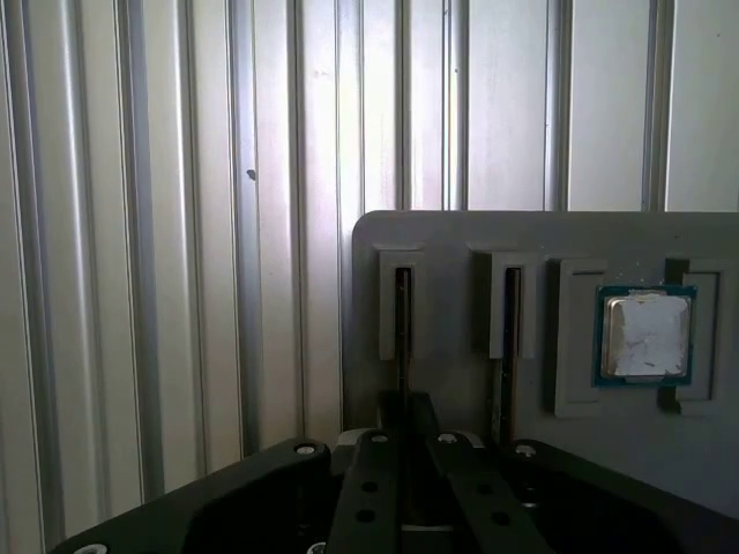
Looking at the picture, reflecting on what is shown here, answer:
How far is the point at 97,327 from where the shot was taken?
0.567 feet

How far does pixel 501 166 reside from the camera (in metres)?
0.173

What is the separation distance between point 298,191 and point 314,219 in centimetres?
1.2

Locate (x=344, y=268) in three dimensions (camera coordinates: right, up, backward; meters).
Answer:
(-0.010, 0.005, -0.174)

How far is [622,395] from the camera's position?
0.174 metres

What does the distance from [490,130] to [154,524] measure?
0.160m

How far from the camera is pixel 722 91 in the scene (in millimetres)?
173

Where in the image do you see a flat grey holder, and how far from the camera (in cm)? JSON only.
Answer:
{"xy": [462, 242], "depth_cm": 16.5}

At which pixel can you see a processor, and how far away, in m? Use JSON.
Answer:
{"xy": [647, 335], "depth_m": 0.160}

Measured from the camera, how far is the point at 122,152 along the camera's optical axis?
6.61 inches

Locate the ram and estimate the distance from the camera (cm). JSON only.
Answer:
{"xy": [403, 335], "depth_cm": 14.8}

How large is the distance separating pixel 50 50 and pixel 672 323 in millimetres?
244

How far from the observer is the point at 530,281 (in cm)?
14.5

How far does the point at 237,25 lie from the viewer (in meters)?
0.167

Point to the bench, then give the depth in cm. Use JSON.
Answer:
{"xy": [151, 231], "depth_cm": 17.1}

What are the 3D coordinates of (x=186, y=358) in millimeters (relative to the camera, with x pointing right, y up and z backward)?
(-71, -29, -175)

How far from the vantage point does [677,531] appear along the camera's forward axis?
0.244 ft

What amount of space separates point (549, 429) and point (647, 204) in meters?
0.095
